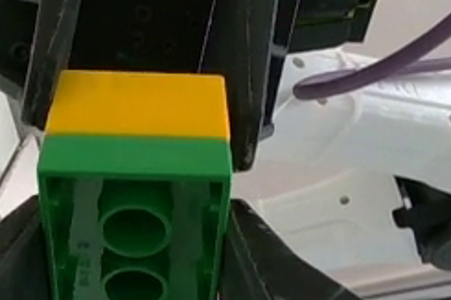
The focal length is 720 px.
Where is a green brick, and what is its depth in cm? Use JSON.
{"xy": [131, 205], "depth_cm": 12.4}
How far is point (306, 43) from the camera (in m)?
0.322
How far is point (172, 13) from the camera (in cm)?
21.2
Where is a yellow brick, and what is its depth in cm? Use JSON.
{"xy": [120, 103], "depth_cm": 13.1}
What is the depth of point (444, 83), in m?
0.391
